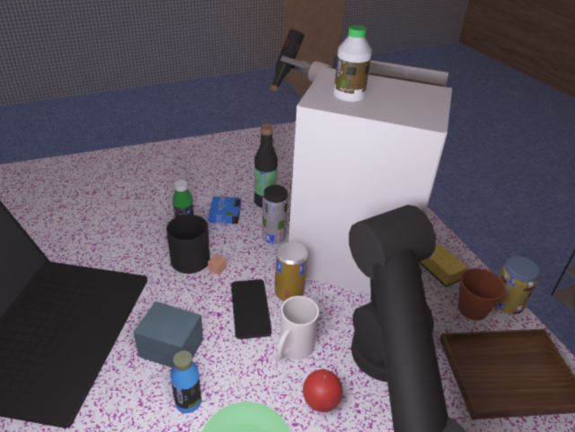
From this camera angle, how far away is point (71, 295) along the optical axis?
1.039m

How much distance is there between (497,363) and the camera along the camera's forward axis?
38.09 inches

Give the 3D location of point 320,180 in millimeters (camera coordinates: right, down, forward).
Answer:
(65, -70, 955)

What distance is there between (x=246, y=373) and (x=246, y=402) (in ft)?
0.223

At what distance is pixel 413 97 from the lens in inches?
36.43

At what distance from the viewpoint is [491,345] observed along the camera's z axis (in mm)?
1000

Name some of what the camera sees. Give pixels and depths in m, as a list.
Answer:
- box (168, 334): 0.897 m
- bottle (264, 164): 1.236 m
- block (217, 264): 1.107 m
- cup (481, 288): 1.077 m

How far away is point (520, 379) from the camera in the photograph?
942 mm

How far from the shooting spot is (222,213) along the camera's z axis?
1253 mm

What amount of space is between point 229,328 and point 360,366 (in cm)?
27.1

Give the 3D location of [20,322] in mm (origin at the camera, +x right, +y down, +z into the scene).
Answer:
(-527, 210, 980)

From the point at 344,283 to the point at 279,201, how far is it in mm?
236

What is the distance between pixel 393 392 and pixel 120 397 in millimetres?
483

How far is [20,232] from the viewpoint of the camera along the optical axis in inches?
41.55

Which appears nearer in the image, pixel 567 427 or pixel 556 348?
pixel 567 427

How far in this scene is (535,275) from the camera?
100.4 cm
